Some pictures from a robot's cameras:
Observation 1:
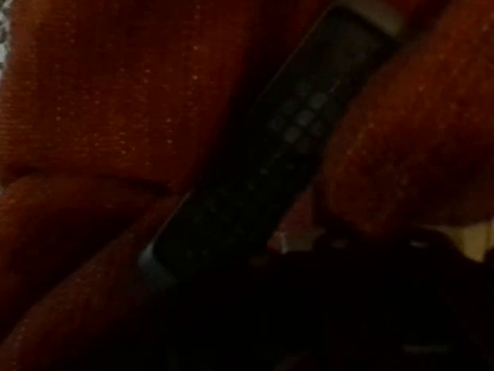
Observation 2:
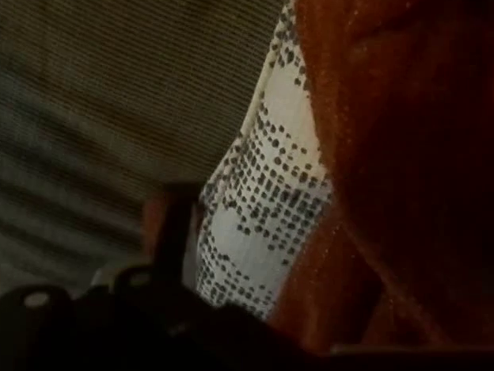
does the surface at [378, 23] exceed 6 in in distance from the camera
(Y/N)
Y
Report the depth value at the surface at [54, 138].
Close to 22.1 in.
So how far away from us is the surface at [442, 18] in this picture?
Roughly 9.4 in from the viewpoint.
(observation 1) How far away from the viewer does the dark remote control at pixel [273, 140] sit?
Close to 9.3 in.
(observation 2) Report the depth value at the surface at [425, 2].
Depth: 9.3 in.
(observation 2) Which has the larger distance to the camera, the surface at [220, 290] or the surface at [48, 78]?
My answer is the surface at [48, 78].
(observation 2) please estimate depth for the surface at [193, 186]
Roughly 22.1 in.
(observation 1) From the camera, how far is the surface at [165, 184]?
The camera is 9.7 in from the surface at [165, 184].
